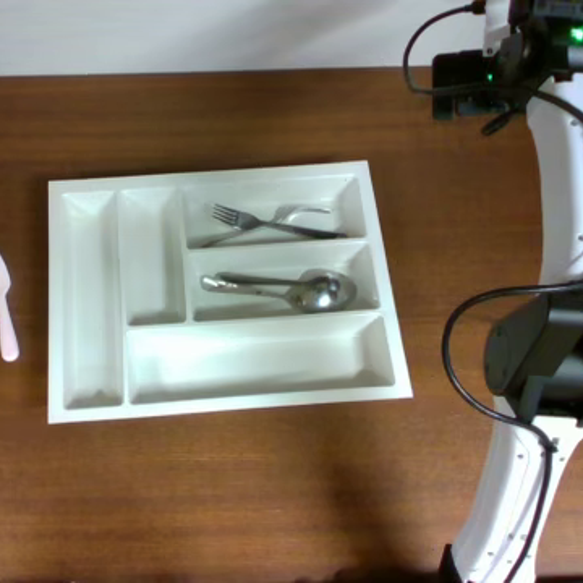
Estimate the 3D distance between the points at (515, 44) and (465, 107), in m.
0.162
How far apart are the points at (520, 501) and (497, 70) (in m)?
0.395
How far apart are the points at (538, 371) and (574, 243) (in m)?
0.099
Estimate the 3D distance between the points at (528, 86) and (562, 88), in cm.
4.5
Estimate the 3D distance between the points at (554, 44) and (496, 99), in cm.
16.4
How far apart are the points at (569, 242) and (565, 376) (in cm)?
10.5
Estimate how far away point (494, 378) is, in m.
0.606
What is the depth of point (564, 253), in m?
0.543
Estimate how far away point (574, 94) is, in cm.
56.7
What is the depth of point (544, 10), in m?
0.634
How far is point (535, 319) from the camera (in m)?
0.538
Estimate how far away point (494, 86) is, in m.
0.722
